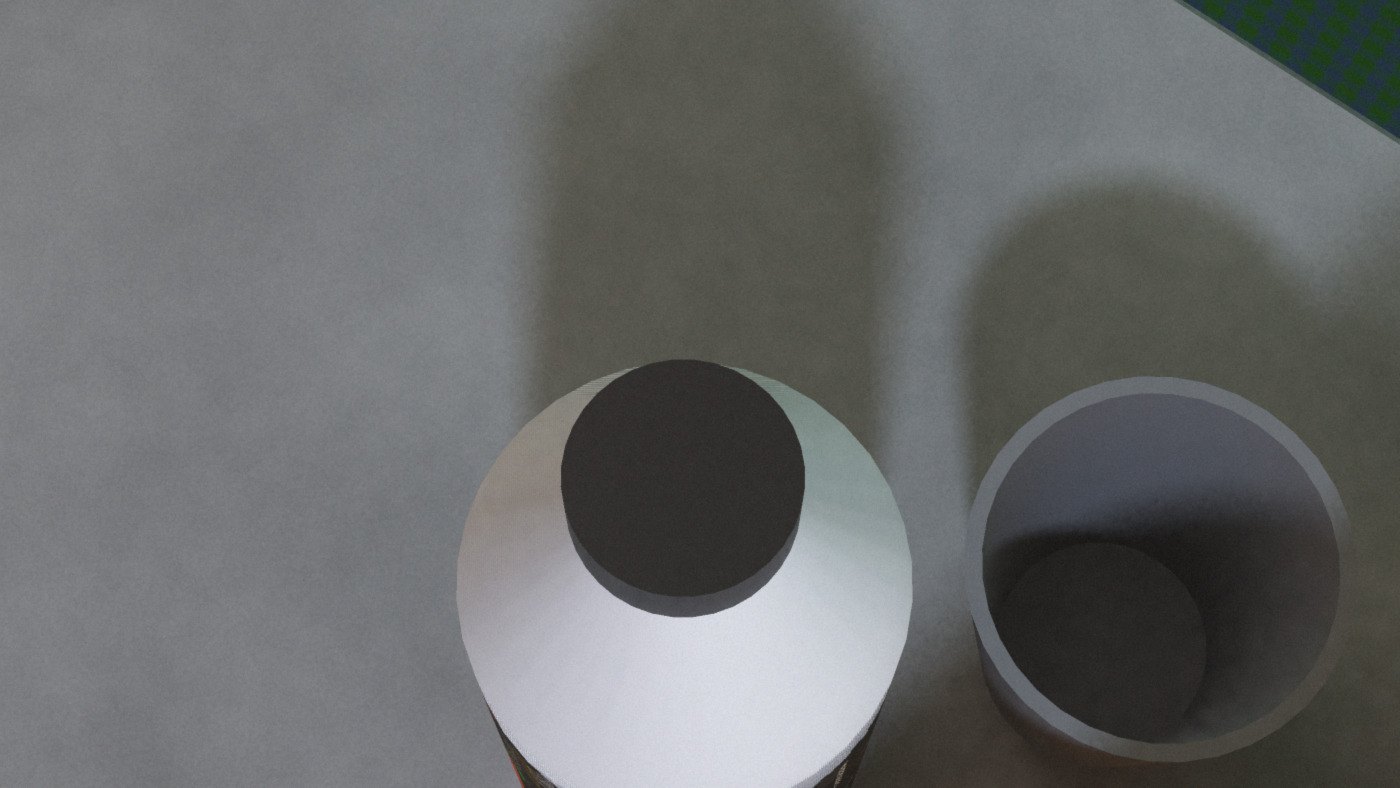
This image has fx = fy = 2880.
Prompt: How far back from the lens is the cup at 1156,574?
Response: 55.7 centimetres, roughly.

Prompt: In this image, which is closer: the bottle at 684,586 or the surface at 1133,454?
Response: It looks like the bottle at 684,586 is nearer.

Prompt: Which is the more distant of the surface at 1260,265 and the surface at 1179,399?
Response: It would be the surface at 1260,265.

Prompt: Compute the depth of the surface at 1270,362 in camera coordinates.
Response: It's about 57.2 centimetres away.

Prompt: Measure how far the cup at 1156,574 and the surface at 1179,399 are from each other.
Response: Best guess: 7.3 centimetres.

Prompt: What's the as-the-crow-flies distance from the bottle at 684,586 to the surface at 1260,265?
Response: approx 26.0 centimetres

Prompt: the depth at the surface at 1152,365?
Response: 57.2 centimetres.

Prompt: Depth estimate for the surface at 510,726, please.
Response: That's 40.7 centimetres.

